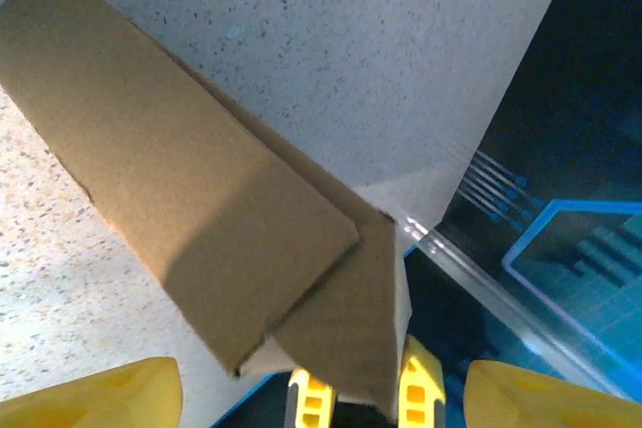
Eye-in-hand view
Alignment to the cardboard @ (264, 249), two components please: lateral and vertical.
Left 0.5 inches; up 1.0 inches

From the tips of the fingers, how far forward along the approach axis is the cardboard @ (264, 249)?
0.5 inches

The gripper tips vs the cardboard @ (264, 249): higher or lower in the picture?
Lower

